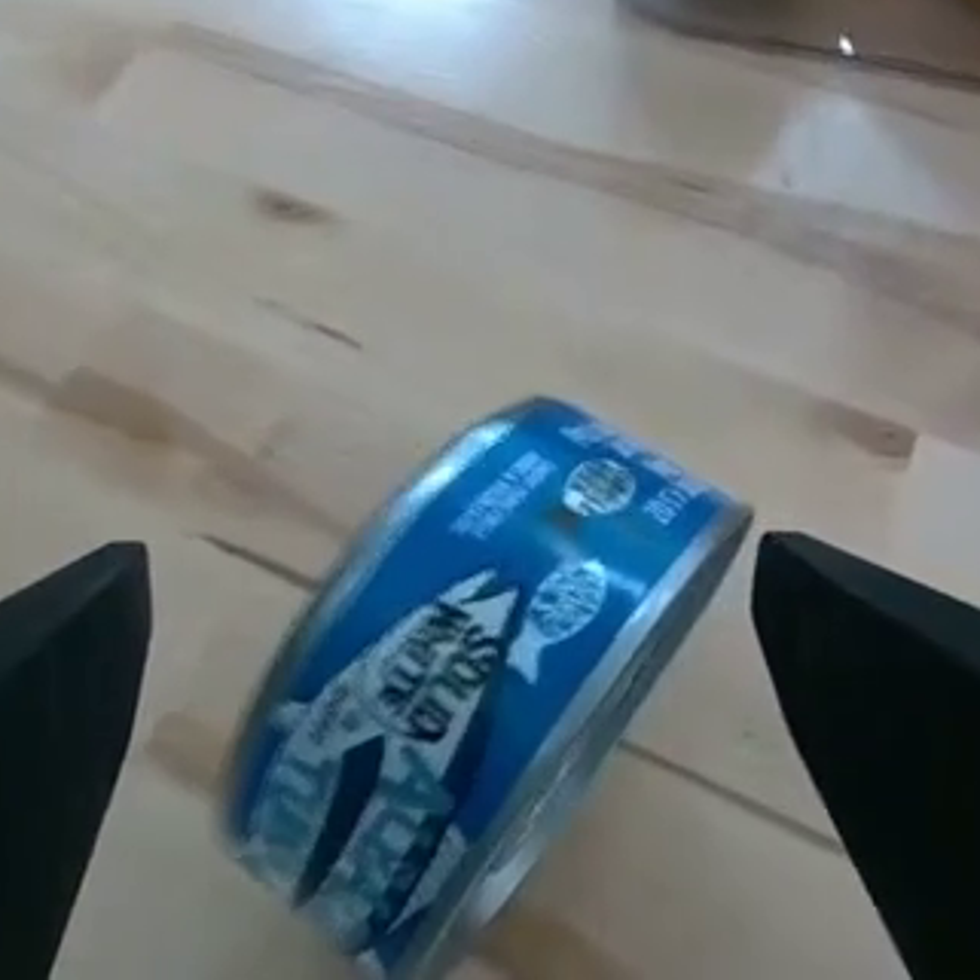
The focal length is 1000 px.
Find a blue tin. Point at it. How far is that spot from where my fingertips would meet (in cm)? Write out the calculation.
Where the fingertips would meet: at (479, 590), depth ≈ 10.9 cm
Blue tin: at (462, 667), depth ≈ 10.9 cm
Ahead = object depth - fingertip depth = 10.9 - 10.9 = 0.0 cm
Right of the fingertips ≈ -0.2 cm
Down from the fingertips ≈ 0.9 cm
Straight-line distance = √(ahead² + right² + down²) = √(0.0² + (-0.2)² + 0.9²) = 0.9 cm
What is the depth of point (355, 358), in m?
0.228
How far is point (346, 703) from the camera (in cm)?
11.3
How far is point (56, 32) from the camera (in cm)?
29.1
